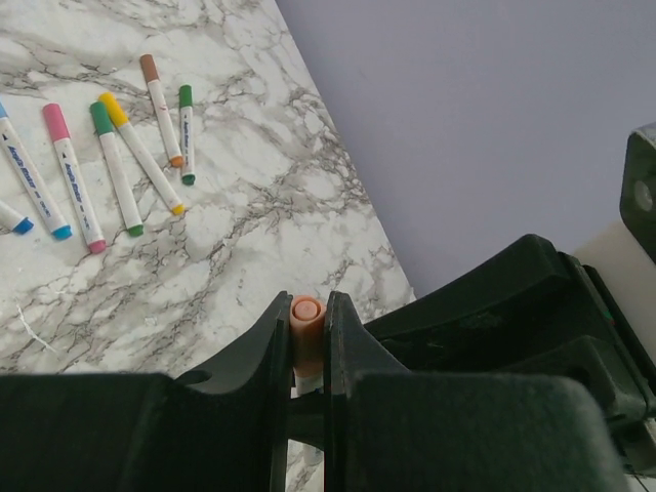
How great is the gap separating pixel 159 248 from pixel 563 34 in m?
0.617

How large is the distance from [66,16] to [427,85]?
0.516 metres

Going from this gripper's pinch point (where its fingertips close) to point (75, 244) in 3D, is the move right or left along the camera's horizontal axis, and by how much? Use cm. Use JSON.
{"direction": "left", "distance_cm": 18.7}

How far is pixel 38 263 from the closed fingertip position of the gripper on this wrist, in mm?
236

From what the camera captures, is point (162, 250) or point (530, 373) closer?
point (530, 373)

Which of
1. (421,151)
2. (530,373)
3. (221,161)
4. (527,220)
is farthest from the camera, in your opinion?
(421,151)

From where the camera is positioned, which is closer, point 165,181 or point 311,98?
point 165,181

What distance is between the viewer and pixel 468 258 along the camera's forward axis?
2.394ft

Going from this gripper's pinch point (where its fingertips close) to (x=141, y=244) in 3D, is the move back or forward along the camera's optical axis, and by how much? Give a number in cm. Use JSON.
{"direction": "forward", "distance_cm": 19.7}

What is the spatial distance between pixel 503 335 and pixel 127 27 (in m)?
0.465

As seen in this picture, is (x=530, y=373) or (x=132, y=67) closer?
(x=530, y=373)

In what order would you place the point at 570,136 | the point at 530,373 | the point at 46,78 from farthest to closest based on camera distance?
the point at 570,136 → the point at 46,78 → the point at 530,373

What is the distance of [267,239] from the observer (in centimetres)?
48.1

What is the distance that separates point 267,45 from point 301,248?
343mm

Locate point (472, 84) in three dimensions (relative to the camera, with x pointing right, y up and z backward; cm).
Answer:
(22.7, 27.0, -64.5)

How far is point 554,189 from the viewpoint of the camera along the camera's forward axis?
0.637m

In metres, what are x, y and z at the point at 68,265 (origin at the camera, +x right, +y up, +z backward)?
(-0.194, -0.011, -0.293)

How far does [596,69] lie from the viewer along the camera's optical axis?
568 millimetres

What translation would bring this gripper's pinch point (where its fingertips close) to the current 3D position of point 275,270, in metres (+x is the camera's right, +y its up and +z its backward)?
(-0.059, -0.003, -0.324)

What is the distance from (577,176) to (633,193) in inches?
22.69

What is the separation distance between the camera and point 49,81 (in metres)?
0.327

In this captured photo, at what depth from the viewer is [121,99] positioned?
37.8 centimetres

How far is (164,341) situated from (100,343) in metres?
0.051

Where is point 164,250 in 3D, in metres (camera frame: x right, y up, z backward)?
(-0.151, 0.001, -0.362)

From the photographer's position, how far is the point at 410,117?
70.3 cm

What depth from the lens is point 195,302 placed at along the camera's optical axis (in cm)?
37.0

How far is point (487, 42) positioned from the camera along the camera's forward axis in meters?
0.618
